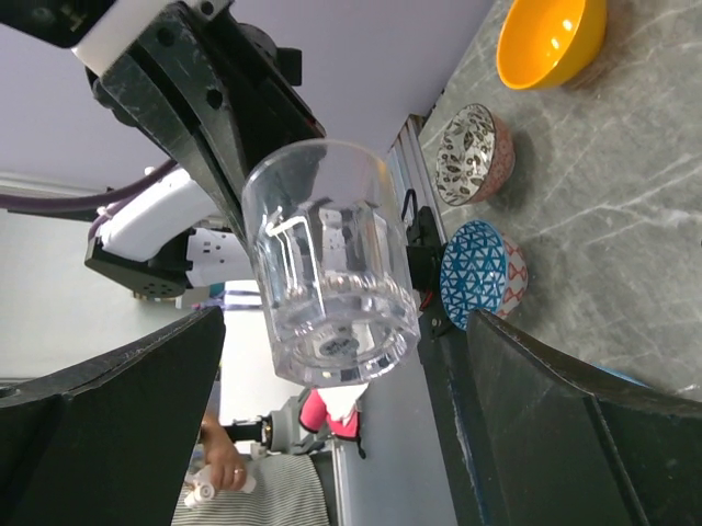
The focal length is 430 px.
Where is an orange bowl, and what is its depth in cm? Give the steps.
Position in the image: (552, 38)
Opposite edges: (498, 44), (601, 44)
Apparent size = 601 - 498 = 103 px
True size ≈ 9.9 cm
Depth = focal length × true size / apparent size = 430 × 9.9 / 103 = 41.3 cm
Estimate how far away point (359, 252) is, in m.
0.134
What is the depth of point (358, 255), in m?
0.133
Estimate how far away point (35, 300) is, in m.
2.441
